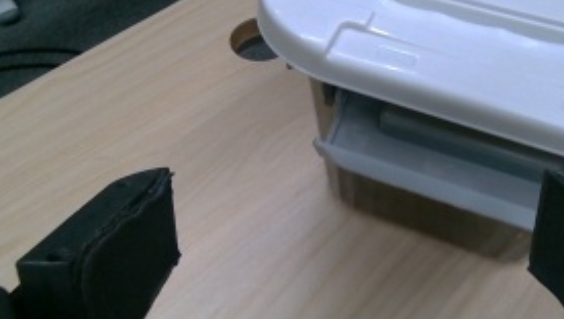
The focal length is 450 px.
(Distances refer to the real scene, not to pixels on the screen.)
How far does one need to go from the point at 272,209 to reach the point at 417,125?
0.124 meters

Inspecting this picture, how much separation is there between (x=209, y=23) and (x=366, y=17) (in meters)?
0.234

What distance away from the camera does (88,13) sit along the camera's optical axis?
55.10 inches

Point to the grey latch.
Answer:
[434, 164]

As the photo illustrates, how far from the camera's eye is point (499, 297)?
0.707ft

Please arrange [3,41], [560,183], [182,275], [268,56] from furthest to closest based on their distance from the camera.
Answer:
[3,41], [268,56], [182,275], [560,183]

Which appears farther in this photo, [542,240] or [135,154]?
[135,154]

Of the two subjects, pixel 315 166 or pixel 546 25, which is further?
pixel 315 166

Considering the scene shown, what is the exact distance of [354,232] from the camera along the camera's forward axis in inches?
9.59

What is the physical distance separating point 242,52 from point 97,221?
0.917ft

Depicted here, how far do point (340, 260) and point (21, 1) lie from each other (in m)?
1.585

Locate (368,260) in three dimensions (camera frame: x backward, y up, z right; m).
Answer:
(-0.233, -0.054, 0.047)

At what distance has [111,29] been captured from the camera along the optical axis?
134.7 centimetres

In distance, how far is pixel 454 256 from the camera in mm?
230

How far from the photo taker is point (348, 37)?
0.142m

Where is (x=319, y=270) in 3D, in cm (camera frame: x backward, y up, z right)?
(-23.3, -5.9, 2.0)

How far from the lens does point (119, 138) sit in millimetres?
297

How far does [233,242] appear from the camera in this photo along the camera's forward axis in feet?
0.812
